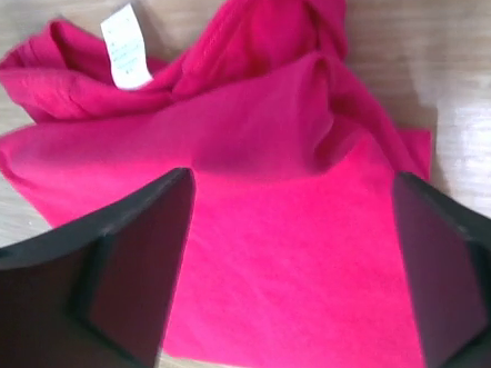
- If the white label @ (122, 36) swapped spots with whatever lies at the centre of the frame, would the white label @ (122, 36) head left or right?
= right
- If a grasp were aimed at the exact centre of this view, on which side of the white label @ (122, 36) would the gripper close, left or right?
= right
